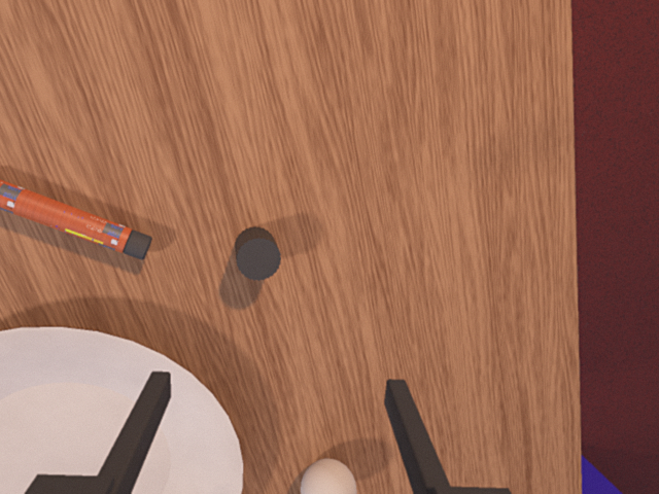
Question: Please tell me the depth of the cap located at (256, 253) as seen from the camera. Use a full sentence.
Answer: Seen from the camera, the cap located at (256, 253) lies at a depth of 24.8 cm.

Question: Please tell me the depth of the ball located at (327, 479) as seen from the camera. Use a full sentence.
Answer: Seen from the camera, the ball located at (327, 479) lies at a depth of 30.6 cm.

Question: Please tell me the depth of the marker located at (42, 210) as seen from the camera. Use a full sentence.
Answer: Seen from the camera, the marker located at (42, 210) lies at a depth of 22.3 cm.

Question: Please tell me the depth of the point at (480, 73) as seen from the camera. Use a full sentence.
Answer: Seen from the camera, the point at (480, 73) lies at a depth of 27.6 cm.

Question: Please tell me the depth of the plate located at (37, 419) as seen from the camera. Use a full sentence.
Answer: Seen from the camera, the plate located at (37, 419) lies at a depth of 26.7 cm.

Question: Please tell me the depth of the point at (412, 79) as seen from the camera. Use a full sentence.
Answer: Seen from the camera, the point at (412, 79) lies at a depth of 26.7 cm.

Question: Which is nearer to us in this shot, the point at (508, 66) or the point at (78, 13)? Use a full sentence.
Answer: Of the point at (508, 66) and the point at (78, 13), the shallower in depth is the point at (78, 13).

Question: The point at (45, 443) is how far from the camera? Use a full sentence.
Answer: The camera sees the point at (45, 443) at a depth of 27.3 cm.

